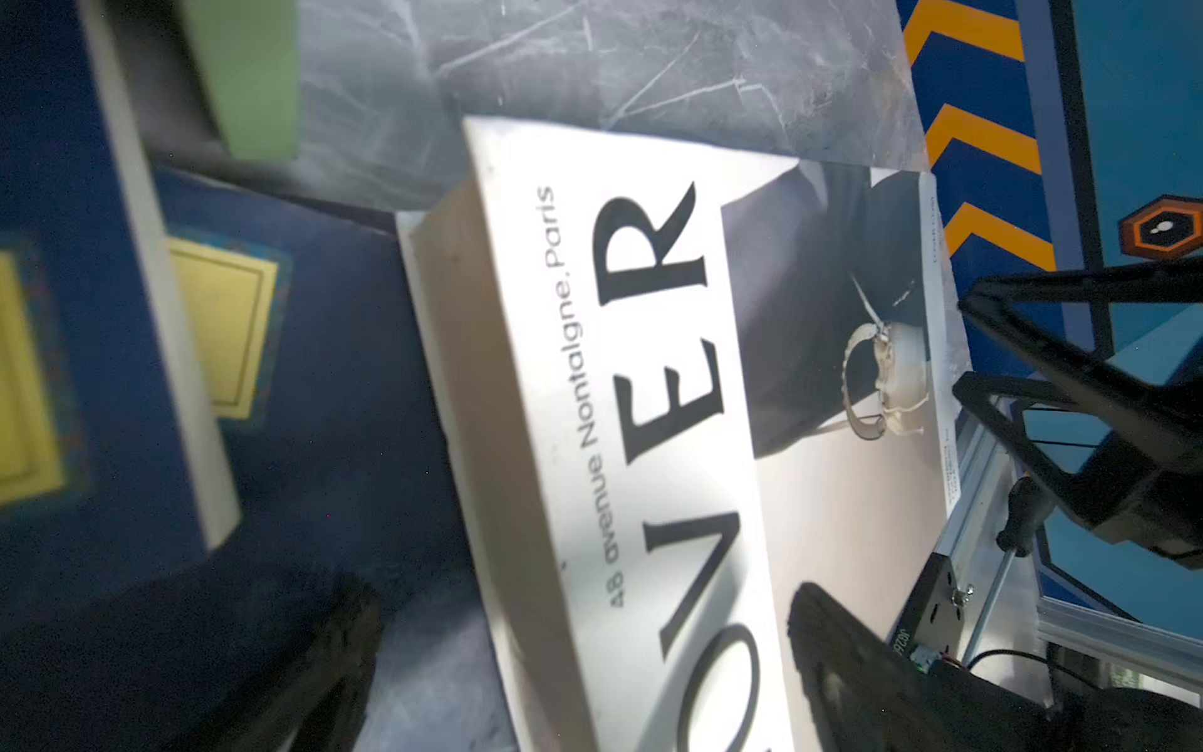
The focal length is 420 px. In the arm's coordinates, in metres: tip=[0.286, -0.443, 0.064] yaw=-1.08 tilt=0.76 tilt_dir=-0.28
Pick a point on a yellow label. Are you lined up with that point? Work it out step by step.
Yellow label: pixel (227, 283)
Where the gripper would land if it went straight down: (582, 612)
Error right in the picture ≈ -0.065 m
Error up in the picture ≈ 0.065 m
Picture right, in the arm's axes = (cos(yaw), sin(yaw)) = (cos(-1.08), sin(-1.08)) = (0.471, -0.882)
Picture up, in the arm's axes = (-sin(yaw), cos(yaw)) = (0.882, 0.471)
Move = error right * picture right + error up * picture up = -0.065 * (0.471, -0.882) + 0.065 * (0.882, 0.471) = (0.027, 0.088) m
Goal = tip + move = (0.286, -0.443) + (0.027, 0.088) = (0.313, -0.355) m
Length of the move = sqrt(0.027^2 + 0.088^2) = 0.092 m
Lined up (within 0.02 m)? 0.092 >= 0.02, so no
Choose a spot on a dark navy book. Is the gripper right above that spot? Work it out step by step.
Dark navy book: pixel (119, 502)
Where the gripper would land if it went straight down: (582, 612)
Error right in the picture ≈ -0.074 m
Error up in the picture ≈ 0.032 m
Picture right, in the arm's axes = (cos(yaw), sin(yaw)) = (cos(-1.08), sin(-1.08)) = (0.471, -0.882)
Picture up, in the arm's axes = (-sin(yaw), cos(yaw)) = (0.882, 0.471)
Move = error right * picture right + error up * picture up = -0.074 * (0.471, -0.882) + 0.032 * (0.882, 0.471) = (-0.007, 0.080) m
Goal = tip + move = (0.286, -0.443) + (-0.007, 0.080) = (0.279, -0.363) m
Length of the move = sqrt((-0.007)^2 + 0.080^2) = 0.080 m
Lined up (within 0.02 m)? 0.080 >= 0.02, so no
